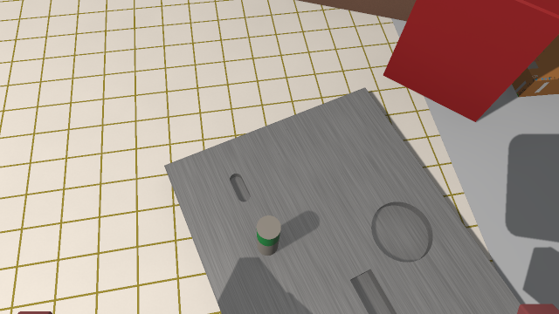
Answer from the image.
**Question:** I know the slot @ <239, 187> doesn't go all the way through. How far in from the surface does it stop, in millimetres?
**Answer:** 4

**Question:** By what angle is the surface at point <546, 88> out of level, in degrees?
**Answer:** 90

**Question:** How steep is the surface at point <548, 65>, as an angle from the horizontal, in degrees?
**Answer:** 0

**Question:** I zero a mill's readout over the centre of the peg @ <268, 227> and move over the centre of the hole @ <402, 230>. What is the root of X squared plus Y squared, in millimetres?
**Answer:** 63

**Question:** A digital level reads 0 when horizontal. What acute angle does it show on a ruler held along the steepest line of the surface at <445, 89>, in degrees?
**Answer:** 90

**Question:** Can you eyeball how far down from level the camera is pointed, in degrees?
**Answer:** 63

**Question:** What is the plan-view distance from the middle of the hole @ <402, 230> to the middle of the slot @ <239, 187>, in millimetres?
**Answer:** 79

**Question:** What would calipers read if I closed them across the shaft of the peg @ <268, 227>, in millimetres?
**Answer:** 9

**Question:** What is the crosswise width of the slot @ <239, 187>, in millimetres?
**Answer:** 6

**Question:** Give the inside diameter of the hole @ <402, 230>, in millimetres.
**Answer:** 29

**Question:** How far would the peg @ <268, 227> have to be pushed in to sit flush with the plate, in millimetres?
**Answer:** 28

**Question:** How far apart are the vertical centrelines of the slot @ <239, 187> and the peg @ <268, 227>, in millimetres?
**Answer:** 31

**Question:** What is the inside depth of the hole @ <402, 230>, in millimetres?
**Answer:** 5

